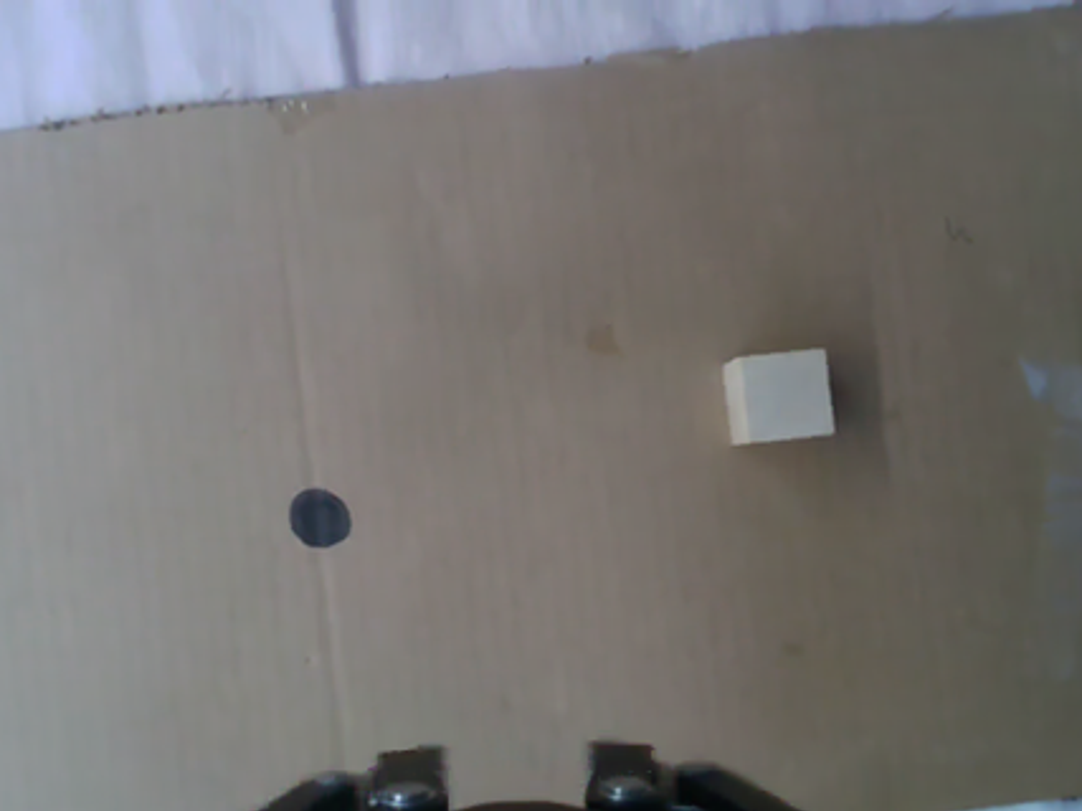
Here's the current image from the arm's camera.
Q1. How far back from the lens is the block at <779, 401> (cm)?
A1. 39.8 centimeters

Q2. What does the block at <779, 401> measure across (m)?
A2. 0.035 meters

